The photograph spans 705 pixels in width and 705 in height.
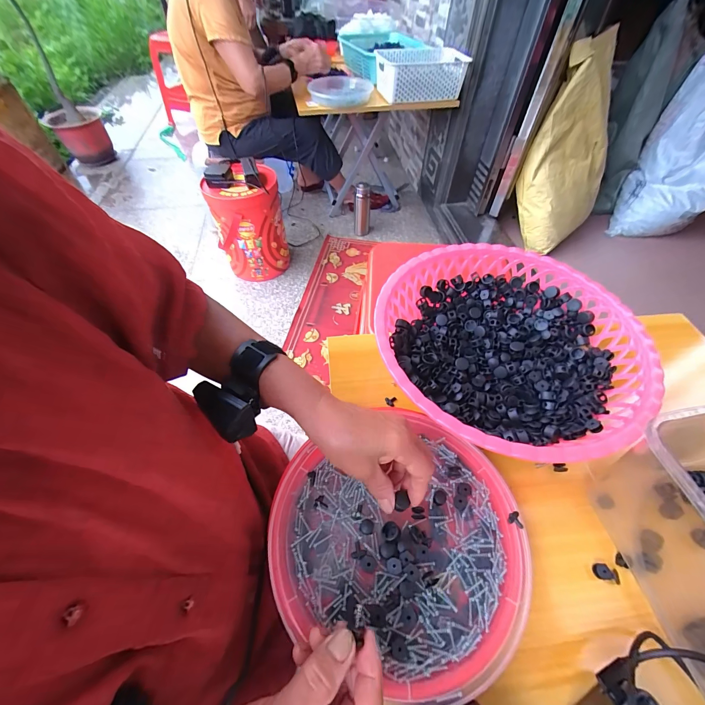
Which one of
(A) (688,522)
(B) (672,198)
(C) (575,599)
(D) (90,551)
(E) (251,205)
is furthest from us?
(B) (672,198)

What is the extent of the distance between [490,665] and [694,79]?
213.1cm

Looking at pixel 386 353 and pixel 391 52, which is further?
pixel 391 52

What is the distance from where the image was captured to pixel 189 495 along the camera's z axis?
0.222 m

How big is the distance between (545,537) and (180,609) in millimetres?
344

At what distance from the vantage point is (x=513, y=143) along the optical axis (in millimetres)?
1285

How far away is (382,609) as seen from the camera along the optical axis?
275 mm

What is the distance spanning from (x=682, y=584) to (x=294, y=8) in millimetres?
2741

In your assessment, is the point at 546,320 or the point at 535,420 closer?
the point at 535,420

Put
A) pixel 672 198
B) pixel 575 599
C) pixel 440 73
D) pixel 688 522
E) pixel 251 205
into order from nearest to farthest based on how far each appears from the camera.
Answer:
1. pixel 575 599
2. pixel 688 522
3. pixel 251 205
4. pixel 440 73
5. pixel 672 198

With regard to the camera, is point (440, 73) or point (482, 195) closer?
point (440, 73)

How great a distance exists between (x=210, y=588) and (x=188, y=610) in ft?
0.065

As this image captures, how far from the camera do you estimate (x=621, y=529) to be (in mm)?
330

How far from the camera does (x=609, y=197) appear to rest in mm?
1572

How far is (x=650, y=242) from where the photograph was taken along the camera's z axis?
151.4 centimetres

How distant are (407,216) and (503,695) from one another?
5.442ft

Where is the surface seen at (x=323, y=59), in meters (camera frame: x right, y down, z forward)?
(-0.101, -1.007, 1.090)

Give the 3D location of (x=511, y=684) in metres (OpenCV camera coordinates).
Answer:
(0.134, 0.279, 0.268)

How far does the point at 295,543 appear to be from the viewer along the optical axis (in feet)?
0.997

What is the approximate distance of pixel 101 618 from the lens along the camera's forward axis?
0.178 meters

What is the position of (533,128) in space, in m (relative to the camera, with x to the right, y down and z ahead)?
(0.706, -0.873, 1.241)

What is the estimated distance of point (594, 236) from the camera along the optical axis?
160.1cm

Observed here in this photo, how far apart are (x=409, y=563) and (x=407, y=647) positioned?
5.9 centimetres
